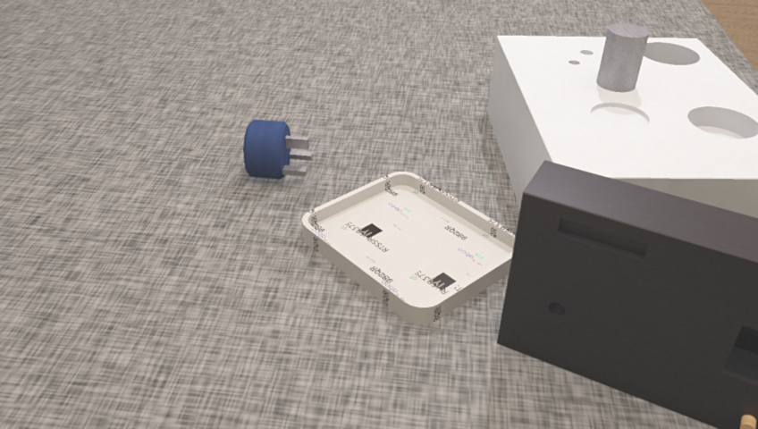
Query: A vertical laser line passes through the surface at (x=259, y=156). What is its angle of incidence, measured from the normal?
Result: About 83°
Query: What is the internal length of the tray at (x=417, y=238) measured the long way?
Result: About 11.1 cm
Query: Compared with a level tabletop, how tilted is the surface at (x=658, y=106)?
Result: About 0°
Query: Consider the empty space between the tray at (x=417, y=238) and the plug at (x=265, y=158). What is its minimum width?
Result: About 4.0 cm
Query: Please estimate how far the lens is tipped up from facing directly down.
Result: About 55°
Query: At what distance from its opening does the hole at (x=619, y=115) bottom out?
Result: About 0.3 cm
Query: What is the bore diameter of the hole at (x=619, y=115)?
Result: About 3.8 cm
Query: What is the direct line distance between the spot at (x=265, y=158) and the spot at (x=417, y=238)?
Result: About 12.3 cm
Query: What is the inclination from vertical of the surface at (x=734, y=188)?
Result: About 0°
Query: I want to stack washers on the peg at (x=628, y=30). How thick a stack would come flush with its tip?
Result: About 4.0 cm
